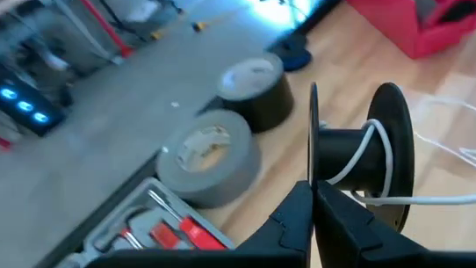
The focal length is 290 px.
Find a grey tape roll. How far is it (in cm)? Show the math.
Pixel: (207, 185)
Endpoints: (177, 194), (247, 124)
Size in the image = √((247 - 177)² + (194 - 124)²) = 99 px
Real size ≈ 12.7 cm
Depth = focal length × real size / size in the image = 290 × 12.7 / 99 = 37.2 cm
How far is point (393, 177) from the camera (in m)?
0.123
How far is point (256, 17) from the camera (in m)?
2.555
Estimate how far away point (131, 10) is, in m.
3.144
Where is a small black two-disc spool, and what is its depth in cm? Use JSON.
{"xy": [334, 143], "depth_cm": 12.8}
